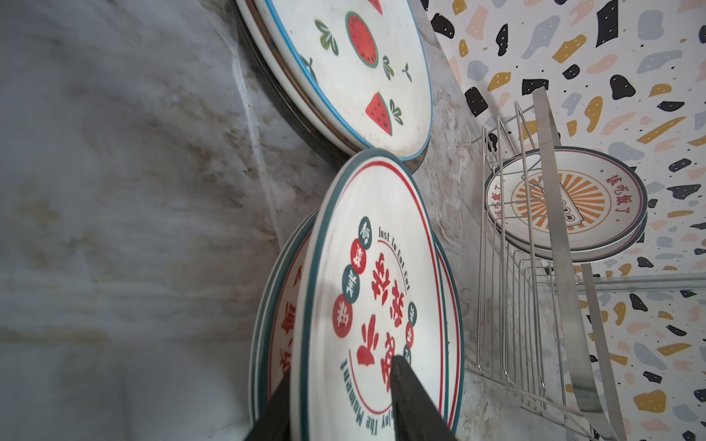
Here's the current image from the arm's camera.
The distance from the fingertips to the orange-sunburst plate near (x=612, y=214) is 406 mm.
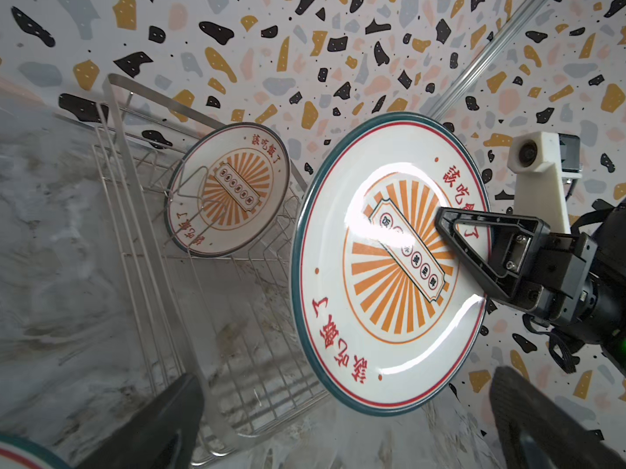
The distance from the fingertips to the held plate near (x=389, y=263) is 105 mm.
